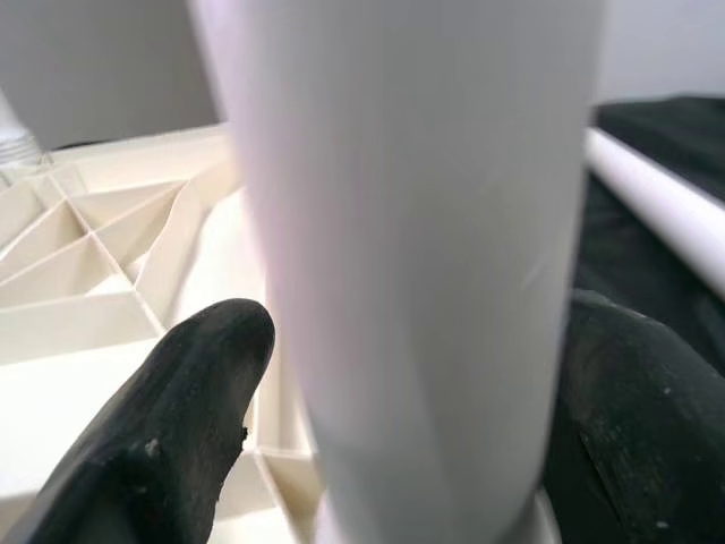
Prompt: Is the point at (x=42, y=265) farther from the camera than the point at (x=252, y=365), or is it the other way around?
Response: the point at (x=42, y=265)

Prompt: Check: the point at (x=143, y=283) nearer than 10cm to camera?
Response: no

Prompt: More than 50cm between the camera and the point at (x=80, y=321)?
Response: no

Prompt: Estimate the distance between the camera and the point at (x=14, y=278). Answer in centimetres.
Response: approx. 23.6cm

